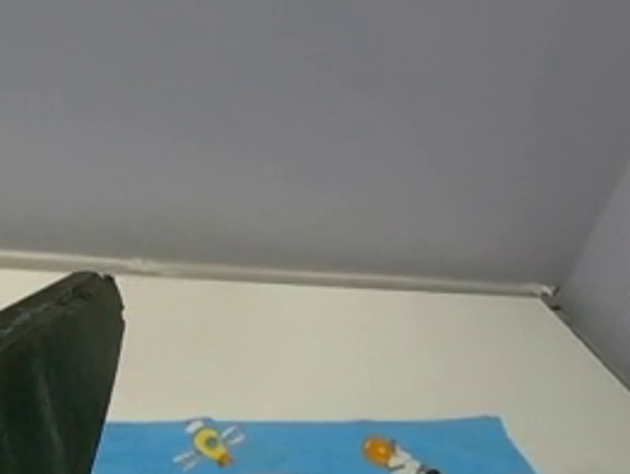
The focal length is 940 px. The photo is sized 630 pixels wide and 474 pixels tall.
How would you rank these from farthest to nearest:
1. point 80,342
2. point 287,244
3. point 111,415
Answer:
point 287,244 > point 111,415 > point 80,342

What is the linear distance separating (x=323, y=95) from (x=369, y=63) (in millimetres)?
51

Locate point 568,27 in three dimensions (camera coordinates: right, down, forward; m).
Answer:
(0.260, -0.214, 0.933)

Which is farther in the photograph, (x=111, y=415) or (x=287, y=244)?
(x=287, y=244)

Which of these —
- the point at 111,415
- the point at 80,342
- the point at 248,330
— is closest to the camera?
the point at 80,342

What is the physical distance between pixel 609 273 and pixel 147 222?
0.561m

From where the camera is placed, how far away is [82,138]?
797 millimetres

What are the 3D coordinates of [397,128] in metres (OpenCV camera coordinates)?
(0.083, -0.107, 0.923)

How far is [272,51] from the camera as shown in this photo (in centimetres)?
81.7

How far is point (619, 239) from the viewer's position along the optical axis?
1.101 m

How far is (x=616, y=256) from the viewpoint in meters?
1.103

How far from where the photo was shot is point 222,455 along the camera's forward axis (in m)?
0.694

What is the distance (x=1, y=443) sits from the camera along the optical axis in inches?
4.46

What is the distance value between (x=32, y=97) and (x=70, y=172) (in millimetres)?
78

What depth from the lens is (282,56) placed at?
82.5 centimetres

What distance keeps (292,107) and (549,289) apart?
46.7 cm

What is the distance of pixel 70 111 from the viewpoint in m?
0.779

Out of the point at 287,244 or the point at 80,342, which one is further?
the point at 287,244

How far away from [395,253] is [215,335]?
0.273 m

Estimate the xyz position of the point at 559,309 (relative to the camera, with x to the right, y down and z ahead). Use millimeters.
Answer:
(310, 91, 1172)

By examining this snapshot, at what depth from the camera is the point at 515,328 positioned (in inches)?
40.78

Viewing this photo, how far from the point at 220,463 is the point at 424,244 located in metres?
0.424

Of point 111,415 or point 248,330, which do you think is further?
point 248,330
